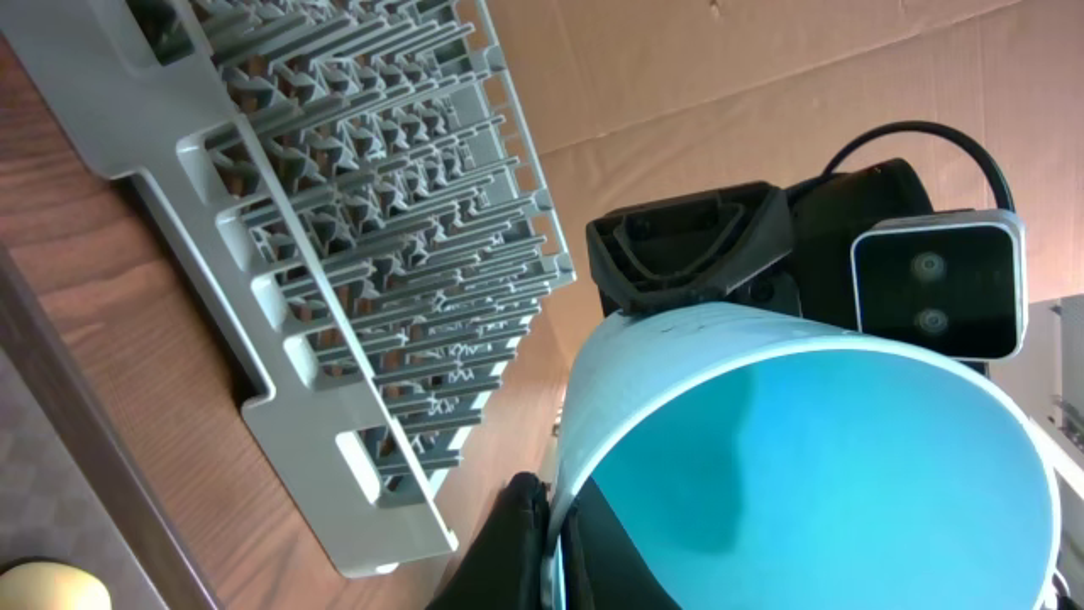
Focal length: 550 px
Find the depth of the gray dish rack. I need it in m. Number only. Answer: 0.48
